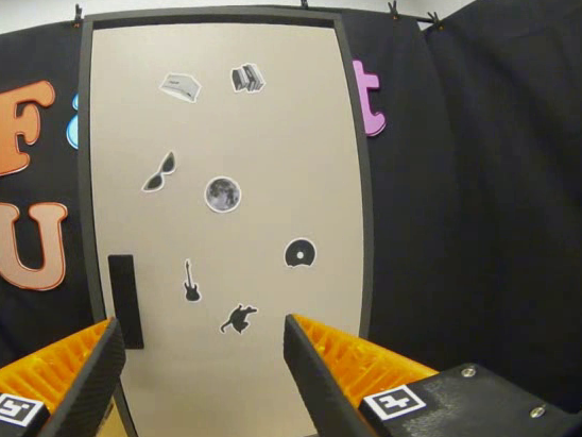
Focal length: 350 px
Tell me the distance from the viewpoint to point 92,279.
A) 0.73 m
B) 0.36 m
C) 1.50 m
B)
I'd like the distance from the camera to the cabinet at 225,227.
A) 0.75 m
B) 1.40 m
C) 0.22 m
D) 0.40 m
D)
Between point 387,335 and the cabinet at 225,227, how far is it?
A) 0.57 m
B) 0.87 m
B)
